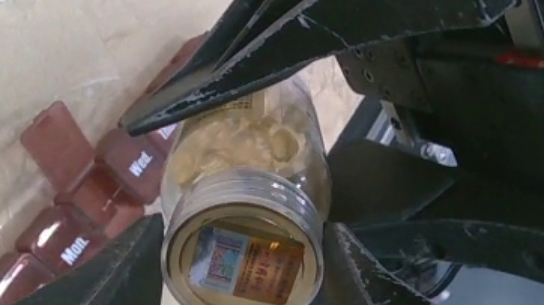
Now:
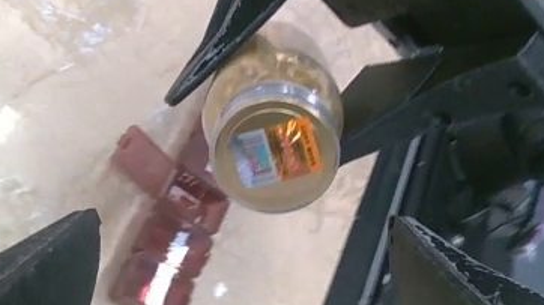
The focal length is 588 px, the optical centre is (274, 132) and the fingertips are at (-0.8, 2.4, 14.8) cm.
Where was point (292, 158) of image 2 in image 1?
[259, 278]
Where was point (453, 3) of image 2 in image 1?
[496, 135]
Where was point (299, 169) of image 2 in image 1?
[261, 293]
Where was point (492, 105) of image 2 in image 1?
[500, 263]
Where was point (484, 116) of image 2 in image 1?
[485, 267]
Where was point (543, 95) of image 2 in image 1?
out of view
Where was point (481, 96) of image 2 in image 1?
[492, 251]
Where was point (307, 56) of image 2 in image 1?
[304, 127]
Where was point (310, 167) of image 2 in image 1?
[274, 298]
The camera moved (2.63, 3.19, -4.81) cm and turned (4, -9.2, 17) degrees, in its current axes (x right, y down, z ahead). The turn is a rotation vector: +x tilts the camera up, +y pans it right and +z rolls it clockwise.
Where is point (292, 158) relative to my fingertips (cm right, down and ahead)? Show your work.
In image 1: (259, 278)
Lens distortion: small
Corrected for the turn = (259, 278) rotated by (-4, 9.2, -17) degrees = (405, 308)
Disparity in y = 308 - 158 = 150 px
Pixels from centre = 308 - 132 = 176 px
Depth = (focal length * move down - pixels from centre * move ahead) / disparity = (588 * 3.19 - 176 * (-4.81)) / 150 = (1875.72 - (-846.56)) / 150 = 2722.28 / 150 = 18.1 cm
Right of the camera = (x - centre x) * depth / focal length = (292 - 274) * 18.1 / 588 = 0.6 cm
Down from the camera = (y - centre y) * depth / focal length = (158 - 132) * 18.1 / 588 = 0.8 cm
From the fingertips = (right, down, depth) - fingertips = (0.6, 0.8, 18.1) - (-0.8, 2.4, 14.8) = (1.4, -1.6, 3.3) cm
Between the fingers? no
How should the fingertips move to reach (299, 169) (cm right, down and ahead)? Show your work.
In image 1: (261, 293)
Lens distortion: small
Corrected for the turn = (261, 293) rotated by (-4, 9.2, -17) degrees = (411, 323)
Disparity in y = 323 - 169 = 154 px
Pixels from centre = 323 - 132 = 191 px
Depth = (focal length * move down - pixels from centre * move ahead) / disparity = (588 * 3.19 - 191 * (-4.81)) / 154 = (1875.72 - (-918.71)) / 154 = 2794.43 / 154 = 18.1 cm
Right of the camera = (x - centre x) * depth / focal length = (299 - 274) * 18.1 / 588 = 0.8 cm
Down from the camera = (y - centre y) * depth / focal length = (169 - 132) * 18.1 / 588 = 1.1 cm
From the fingertips = (right, down, depth) - fingertips = (0.8, 1.1, 18.1) - (-0.8, 2.4, 14.8) = (1.6, -1.3, 3.3) cm
Between the fingers? no
